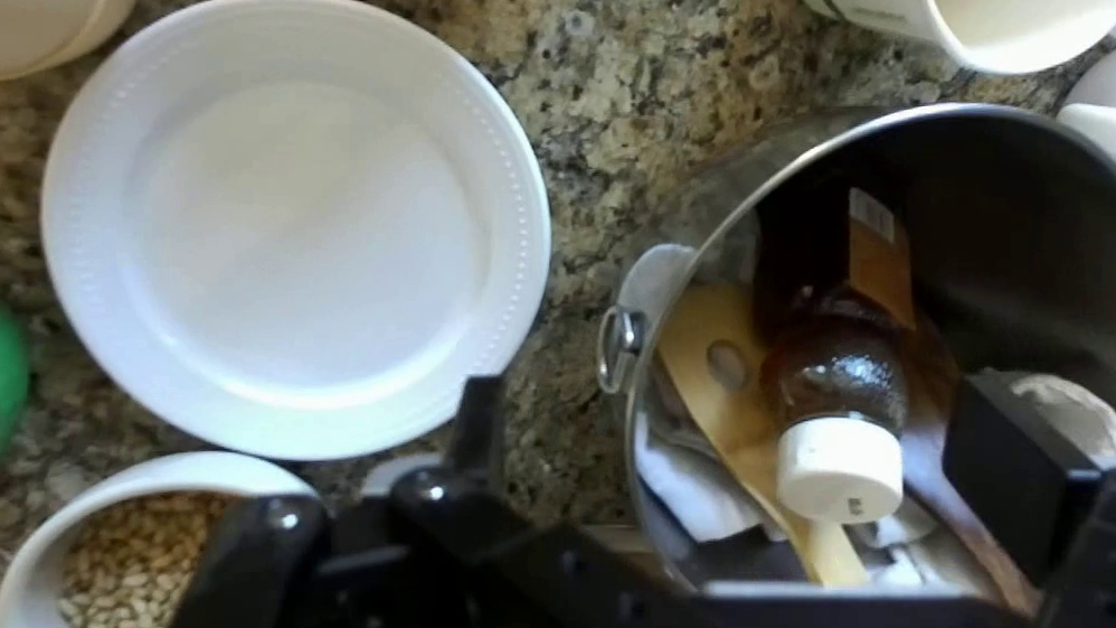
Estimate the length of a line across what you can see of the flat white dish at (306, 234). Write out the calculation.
Physical span ~ 18.8 cm
Edges: (121, 386), (465, 60)
Span in pixels = sqrt((465 - 121)**2 + (386 - 60)**2) = 474 px
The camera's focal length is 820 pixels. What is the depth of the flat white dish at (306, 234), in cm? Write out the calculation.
Distance from the camera = focal length * physical span / span in pixels = 820 * 18.8 / 474 = 32.5 cm
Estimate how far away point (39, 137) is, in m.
0.299
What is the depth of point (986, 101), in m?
0.380
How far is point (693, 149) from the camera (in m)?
0.357
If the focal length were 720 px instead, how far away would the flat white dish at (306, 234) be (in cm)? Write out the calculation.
Distance from the camera = focal length * physical span / span in pixels = 720 * 18.8 / 474 = 28.6 cm
